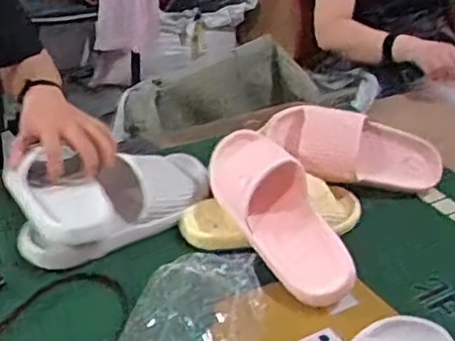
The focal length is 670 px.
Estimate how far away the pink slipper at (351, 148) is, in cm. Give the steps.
Edge pixels: (260, 131), (442, 162)
True size parallel to the image plane: about 26.8 cm
Size in the image = sqrt((442 - 260)^2 + (162 - 131)^2) = 185 px
Depth = focal length * true size / size in the image = 670 * 26.8 / 185 = 97.1 cm
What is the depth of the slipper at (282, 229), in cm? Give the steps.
Edge pixels: (224, 137), (346, 295)
True size parallel to the image plane: about 24.6 cm
Size in the image = sqrt((346 - 224)^2 + (295 - 137)^2) = 200 px
Depth = focal length * true size / size in the image = 670 * 24.6 / 200 = 82.4 cm
